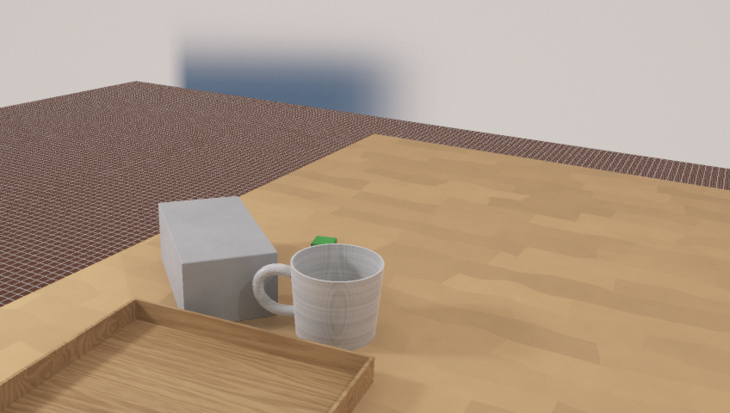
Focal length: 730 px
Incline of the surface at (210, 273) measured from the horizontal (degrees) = 90
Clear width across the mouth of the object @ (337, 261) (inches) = 3
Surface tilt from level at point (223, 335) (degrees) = 90
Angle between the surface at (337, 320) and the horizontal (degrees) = 86
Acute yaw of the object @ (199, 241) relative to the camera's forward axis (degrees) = 23
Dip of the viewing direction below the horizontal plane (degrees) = 20
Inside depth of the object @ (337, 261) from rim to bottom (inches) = 2
